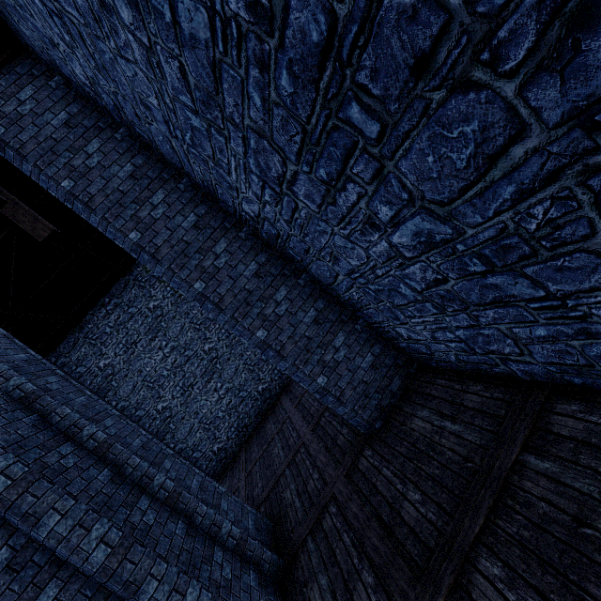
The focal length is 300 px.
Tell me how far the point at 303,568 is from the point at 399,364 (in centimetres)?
399

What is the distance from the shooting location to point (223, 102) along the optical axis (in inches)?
122

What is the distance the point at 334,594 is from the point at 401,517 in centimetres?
148

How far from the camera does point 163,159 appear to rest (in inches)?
231

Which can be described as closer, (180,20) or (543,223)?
(543,223)

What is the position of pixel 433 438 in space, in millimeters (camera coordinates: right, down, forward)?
(2057, 2130, 4652)

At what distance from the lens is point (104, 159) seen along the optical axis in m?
5.69

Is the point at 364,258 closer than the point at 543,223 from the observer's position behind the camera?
No

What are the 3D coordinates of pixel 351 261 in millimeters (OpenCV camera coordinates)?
(733, -558, 4305)

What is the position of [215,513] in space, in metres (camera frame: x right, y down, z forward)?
(-1.58, 3.96, 5.60)

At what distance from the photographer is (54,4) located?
3.62 m

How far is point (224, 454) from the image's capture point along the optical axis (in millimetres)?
14922

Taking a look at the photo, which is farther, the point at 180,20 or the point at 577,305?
the point at 180,20

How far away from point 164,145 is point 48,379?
5228mm

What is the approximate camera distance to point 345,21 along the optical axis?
1.73m

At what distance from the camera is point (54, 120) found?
18.4 ft

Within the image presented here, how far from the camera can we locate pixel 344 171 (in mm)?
2807

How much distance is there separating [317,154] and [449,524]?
438 centimetres

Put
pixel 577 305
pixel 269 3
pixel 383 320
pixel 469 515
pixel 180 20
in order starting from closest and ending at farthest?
pixel 269 3 → pixel 577 305 → pixel 180 20 → pixel 469 515 → pixel 383 320

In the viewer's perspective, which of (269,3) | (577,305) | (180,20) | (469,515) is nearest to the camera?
(269,3)

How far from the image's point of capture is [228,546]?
531 centimetres

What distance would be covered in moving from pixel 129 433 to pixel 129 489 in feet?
5.71

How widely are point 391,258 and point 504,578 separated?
3.25 m
